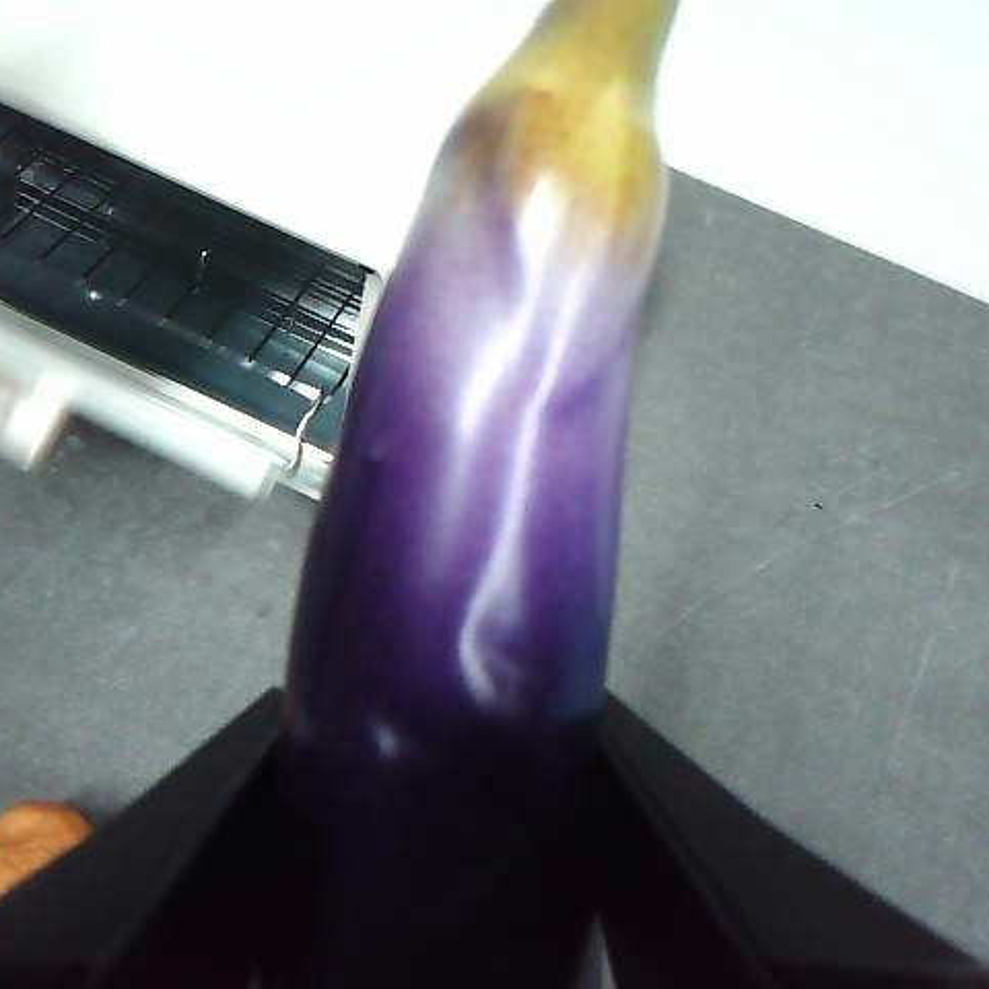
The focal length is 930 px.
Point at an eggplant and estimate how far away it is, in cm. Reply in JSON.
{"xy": [448, 668], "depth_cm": 8.1}
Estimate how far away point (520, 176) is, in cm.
8.2
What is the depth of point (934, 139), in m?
0.677
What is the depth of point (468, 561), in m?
0.081
